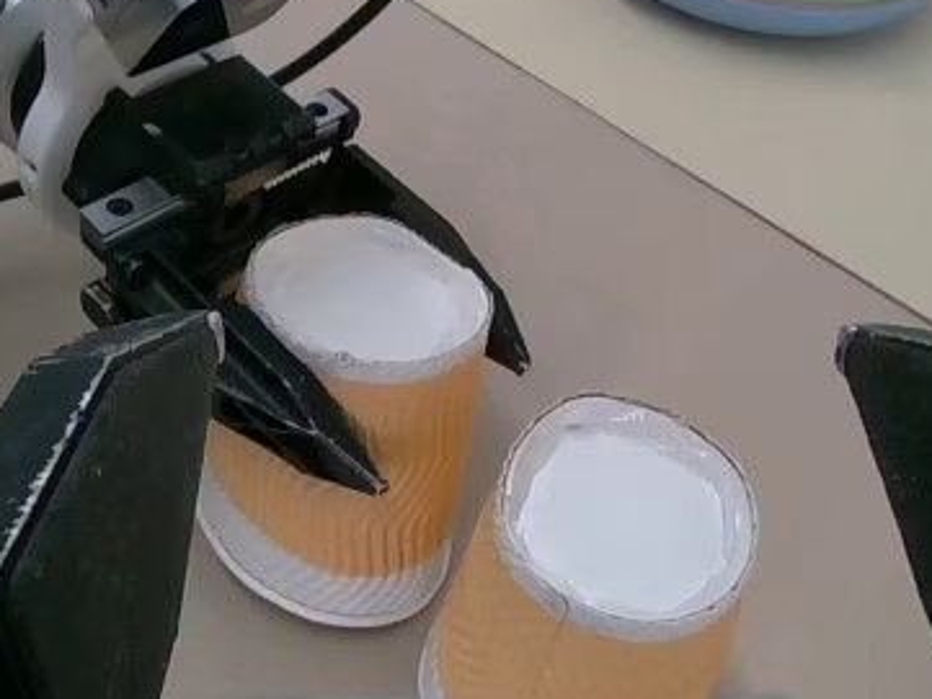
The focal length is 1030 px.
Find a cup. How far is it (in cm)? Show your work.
Position in the image: (584, 628)
Opposite edges: (466, 559), (728, 655)
Size in pixels = √((728 − 466)² + (655 − 559)²) = 279 px
Real size ≈ 5.5 cm
Depth = focal length × real size ÷ size in pixels = 1030 × 5.5 ÷ 279 = 20.3 cm
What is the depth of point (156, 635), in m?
0.080
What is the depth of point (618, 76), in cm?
46.1
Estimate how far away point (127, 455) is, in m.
0.075
